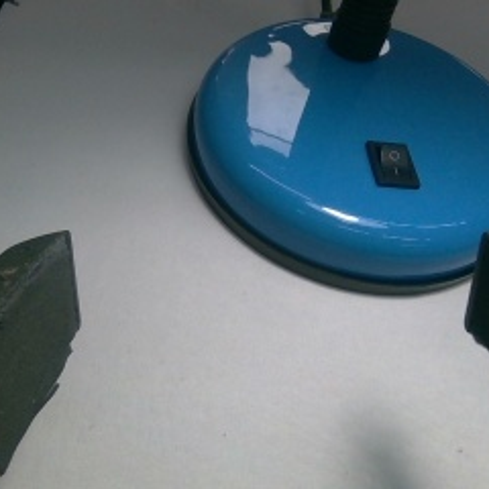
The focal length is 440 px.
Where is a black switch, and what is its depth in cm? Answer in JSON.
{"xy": [396, 174], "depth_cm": 15.0}
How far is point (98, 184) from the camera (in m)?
0.17
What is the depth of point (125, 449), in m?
0.12
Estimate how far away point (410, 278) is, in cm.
14.8
